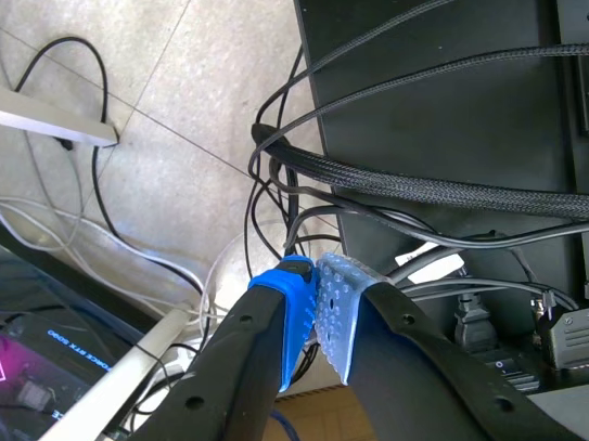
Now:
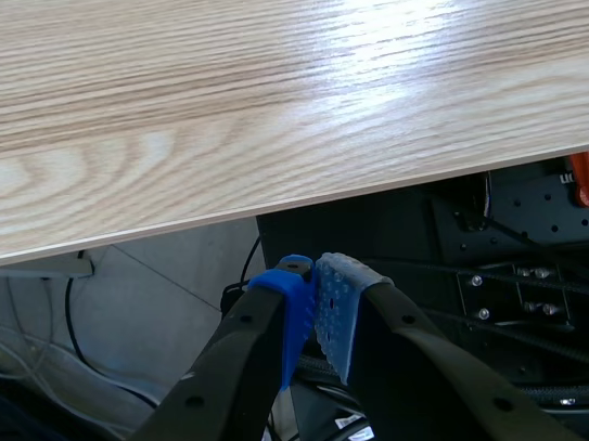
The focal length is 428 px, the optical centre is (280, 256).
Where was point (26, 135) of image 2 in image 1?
out of view
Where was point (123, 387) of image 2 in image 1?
[159, 263]
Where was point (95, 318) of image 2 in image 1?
[125, 190]
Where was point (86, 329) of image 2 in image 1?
[116, 203]
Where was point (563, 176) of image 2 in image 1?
out of view
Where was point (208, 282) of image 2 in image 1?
[243, 149]
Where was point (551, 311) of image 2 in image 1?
out of view
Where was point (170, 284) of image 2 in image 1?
[202, 152]
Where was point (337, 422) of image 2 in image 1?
[400, 258]
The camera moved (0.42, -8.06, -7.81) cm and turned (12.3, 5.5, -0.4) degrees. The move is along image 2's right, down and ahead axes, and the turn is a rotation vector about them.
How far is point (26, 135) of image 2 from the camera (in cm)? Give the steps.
Same point in image 1: out of view, so can't triangulate
Estimated depth ≈ 15.4 cm
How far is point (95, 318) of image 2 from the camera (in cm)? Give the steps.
Same point in image 1: (125, 190)
Lens distortion: small
Corrected for the turn = (125, 190) rotated by (-12.3, -5.5, 0.4) degrees = (79, 280)
Parallax in y = 280 - 318 = -38 px
Pixels from centre = 280 - 256 = 24 px
Depth = (focal length · move down - pixels from centre · move ahead) / parallax = (428 · (-8.06) - 24 · (-7.81)) / (-38) = (-3449.68 - (-187.44)) / (-38) = -3262.24 / (-38) = 85.8 cm
